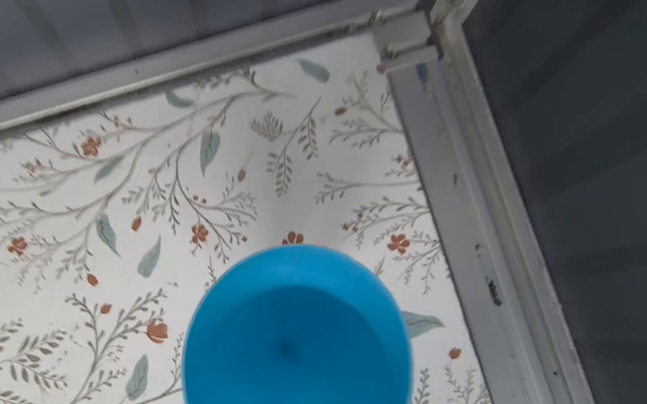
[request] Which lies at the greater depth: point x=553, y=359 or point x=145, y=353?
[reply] point x=553, y=359
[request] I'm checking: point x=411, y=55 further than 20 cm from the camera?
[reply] yes
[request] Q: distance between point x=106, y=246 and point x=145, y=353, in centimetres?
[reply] 8.2 cm
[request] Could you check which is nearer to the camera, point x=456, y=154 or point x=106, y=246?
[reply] point x=106, y=246
